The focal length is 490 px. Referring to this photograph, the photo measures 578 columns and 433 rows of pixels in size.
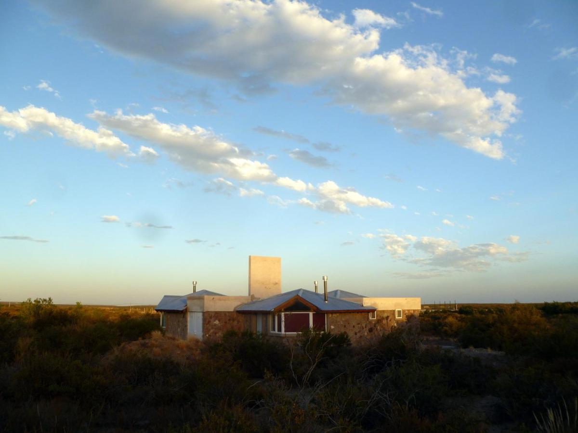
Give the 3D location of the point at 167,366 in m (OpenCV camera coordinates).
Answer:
(-3.18, 3.95, 12.88)

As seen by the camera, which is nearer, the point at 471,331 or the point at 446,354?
the point at 446,354

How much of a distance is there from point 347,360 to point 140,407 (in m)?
5.98

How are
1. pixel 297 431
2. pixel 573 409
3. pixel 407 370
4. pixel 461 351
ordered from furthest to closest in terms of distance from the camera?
pixel 461 351
pixel 407 370
pixel 573 409
pixel 297 431

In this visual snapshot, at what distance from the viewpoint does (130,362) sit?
42.1 ft

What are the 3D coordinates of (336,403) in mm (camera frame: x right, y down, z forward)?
(822, 3216, 8414)

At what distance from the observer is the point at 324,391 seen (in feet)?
29.2

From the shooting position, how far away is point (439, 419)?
27.4 feet

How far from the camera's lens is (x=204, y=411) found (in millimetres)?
8508

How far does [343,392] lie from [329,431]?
2.32 m

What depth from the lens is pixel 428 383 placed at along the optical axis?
10062 mm

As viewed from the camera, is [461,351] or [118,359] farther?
[461,351]

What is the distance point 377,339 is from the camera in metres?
16.4

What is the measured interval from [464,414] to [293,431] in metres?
3.19

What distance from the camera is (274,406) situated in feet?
25.1

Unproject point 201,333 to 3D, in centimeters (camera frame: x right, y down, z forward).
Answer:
(-460, 612, 2570)

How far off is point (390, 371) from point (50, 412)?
23.0 ft

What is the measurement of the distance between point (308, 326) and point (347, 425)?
16.8 m

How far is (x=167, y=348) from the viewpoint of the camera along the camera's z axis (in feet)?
69.4

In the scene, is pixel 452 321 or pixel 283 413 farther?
pixel 452 321

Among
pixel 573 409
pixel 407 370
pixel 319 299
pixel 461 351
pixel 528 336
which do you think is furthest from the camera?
pixel 319 299

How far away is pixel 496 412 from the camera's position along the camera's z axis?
10523 mm

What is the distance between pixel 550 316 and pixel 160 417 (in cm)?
4172
